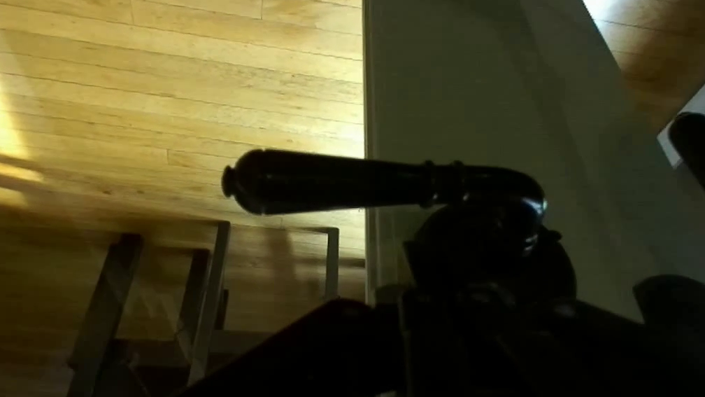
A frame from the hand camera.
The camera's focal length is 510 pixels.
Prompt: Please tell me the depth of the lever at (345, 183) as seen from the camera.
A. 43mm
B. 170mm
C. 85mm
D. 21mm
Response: B.

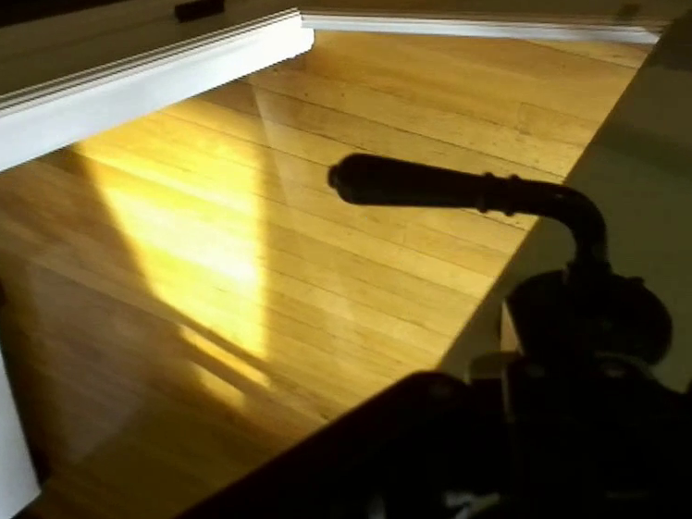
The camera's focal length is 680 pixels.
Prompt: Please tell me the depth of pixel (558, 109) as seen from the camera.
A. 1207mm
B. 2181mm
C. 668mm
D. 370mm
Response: A.

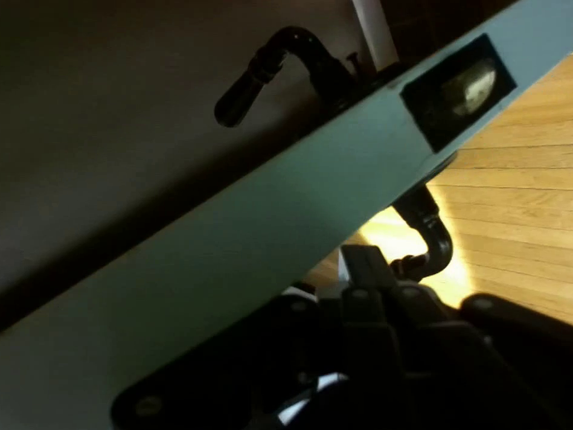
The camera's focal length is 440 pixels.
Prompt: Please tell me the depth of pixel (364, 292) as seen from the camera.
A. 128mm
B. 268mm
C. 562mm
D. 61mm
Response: A.

